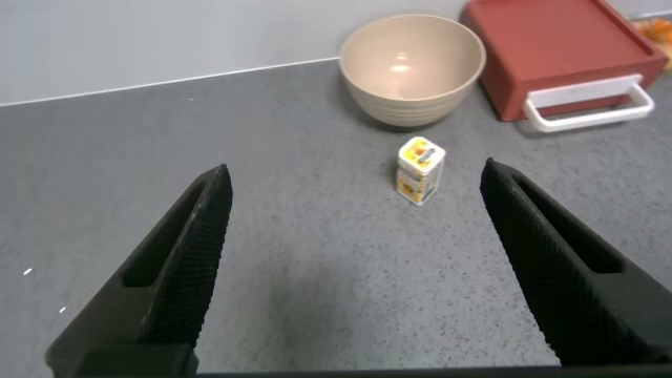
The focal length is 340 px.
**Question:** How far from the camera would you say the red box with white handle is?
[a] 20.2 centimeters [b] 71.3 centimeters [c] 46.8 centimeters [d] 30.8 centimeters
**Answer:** [c]

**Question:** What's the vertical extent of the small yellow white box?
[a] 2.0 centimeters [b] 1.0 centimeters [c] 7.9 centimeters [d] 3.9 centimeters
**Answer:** [c]

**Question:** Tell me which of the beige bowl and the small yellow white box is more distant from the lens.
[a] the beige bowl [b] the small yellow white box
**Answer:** [a]

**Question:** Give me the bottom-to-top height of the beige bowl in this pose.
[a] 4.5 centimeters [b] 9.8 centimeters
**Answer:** [b]

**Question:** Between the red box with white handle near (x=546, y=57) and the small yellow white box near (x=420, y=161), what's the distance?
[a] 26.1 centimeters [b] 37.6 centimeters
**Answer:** [a]

